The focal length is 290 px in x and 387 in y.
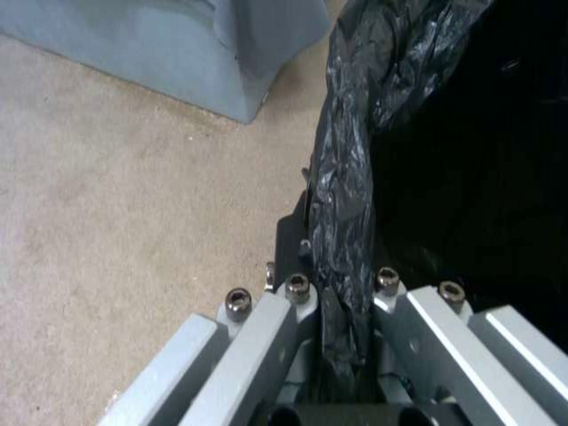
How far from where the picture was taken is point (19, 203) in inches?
20.10

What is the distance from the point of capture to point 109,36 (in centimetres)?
54.0

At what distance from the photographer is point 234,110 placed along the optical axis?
1.736 feet

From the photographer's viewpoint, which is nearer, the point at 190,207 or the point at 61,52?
the point at 190,207

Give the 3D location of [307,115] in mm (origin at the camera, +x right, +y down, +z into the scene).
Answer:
(47, -145, 544)

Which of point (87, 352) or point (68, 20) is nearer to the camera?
point (87, 352)

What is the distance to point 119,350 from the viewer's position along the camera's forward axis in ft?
1.296

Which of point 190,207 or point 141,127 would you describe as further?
point 141,127

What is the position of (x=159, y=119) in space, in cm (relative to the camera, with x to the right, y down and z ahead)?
(-24.3, -14.6, 57.0)

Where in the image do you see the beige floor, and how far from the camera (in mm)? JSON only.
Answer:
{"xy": [118, 195], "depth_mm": 503}

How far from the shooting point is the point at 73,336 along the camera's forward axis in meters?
0.408

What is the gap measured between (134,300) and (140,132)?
0.261 meters

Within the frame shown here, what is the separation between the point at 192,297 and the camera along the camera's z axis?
41.9 centimetres

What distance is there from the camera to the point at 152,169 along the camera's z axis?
20.51 inches

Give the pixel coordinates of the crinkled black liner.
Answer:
[344,195]

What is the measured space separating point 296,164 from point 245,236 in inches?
5.20

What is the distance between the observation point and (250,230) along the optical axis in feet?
1.502

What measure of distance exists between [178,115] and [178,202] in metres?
0.160

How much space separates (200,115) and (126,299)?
287 millimetres
